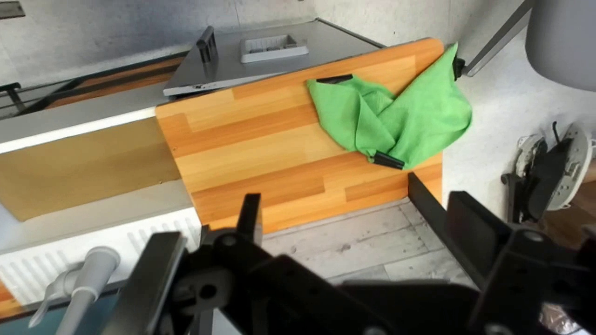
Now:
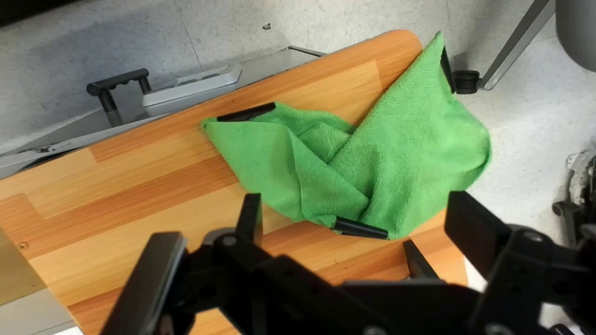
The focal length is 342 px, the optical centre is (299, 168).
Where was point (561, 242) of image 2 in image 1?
[502, 205]
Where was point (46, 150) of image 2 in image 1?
[199, 87]
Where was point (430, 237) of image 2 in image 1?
[427, 171]
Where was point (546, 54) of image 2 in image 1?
[518, 52]
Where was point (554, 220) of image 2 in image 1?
[501, 188]
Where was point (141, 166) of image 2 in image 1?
[260, 104]
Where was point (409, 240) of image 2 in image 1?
[412, 172]
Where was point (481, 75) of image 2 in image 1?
[466, 64]
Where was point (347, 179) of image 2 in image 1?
[386, 127]
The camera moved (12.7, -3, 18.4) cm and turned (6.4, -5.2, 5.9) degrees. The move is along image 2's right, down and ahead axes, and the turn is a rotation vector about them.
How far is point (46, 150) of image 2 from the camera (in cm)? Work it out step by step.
Match in image 1: (199, 87)
Lens distortion: small
Without the rotation = (199, 87) rotated by (-6.4, 5.2, -5.9) degrees = (228, 136)
Shift in x = 228 − 46 = 182 px
Pixels from centre = 228 − 299 = -71 px
Depth = (focal length × move right − pixels from centre × move ahead) ÷ shift = (342 × 12.7 − (-71) × 18.4) ÷ 182 = (4343.4 − (-1306.4)) ÷ 182 = 5649.8 ÷ 182 = 31.0 cm
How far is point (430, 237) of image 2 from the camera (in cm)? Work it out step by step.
Match in image 1: (427, 171)
Lens distortion: small
Without the rotation = (427, 171) rotated by (-6.4, 5.2, -5.9) degrees = (466, 195)
Shift in y = 195 − 237 = -42 px
Pixels from centre = 195 − 168 = 27 px
Depth = (focal length × move down − pixels from centre × move ahead) ÷ shift = (342 × (-3) − 27 × 18.4) ÷ (-42) = (-1026 − 496.8) ÷ (-42) = -1522.8 ÷ (-42) = 36.3 cm
